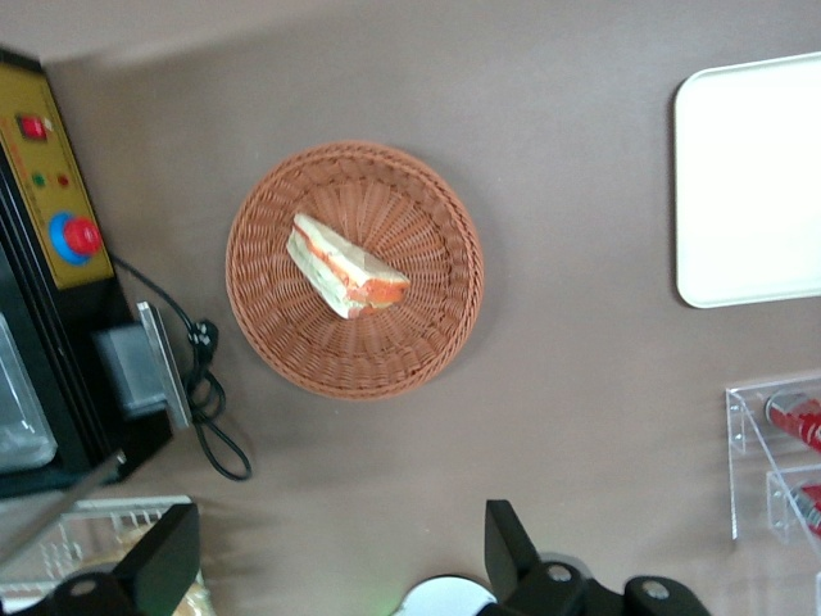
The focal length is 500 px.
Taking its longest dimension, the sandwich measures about 14 cm.
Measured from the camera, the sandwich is 54 cm away.
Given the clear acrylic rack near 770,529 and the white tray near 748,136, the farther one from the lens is the clear acrylic rack.
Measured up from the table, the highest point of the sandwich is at 8 cm.
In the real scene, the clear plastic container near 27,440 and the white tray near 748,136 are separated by 83 cm, point to point.
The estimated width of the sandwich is 7 cm.
